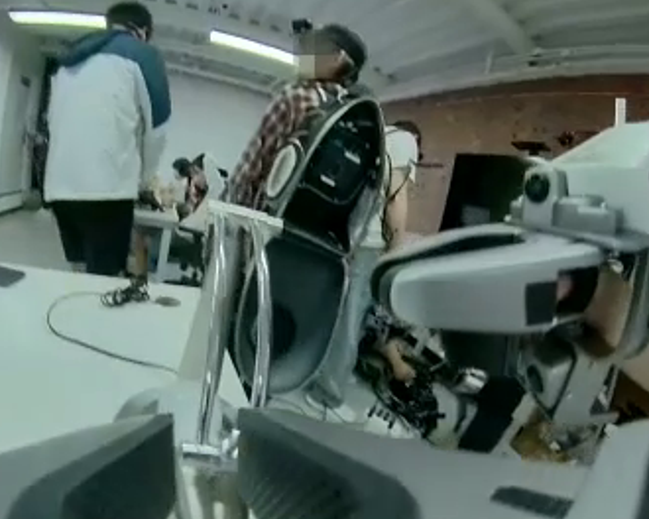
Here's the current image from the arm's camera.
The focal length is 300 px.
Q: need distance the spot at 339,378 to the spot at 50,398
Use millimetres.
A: 1492 millimetres
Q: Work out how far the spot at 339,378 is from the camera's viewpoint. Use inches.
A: 62.3 inches
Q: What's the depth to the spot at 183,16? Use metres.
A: 2.588 metres
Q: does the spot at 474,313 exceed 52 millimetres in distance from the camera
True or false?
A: true
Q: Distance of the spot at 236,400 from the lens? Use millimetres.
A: 373 millimetres
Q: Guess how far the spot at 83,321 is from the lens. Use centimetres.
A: 37.7 centimetres
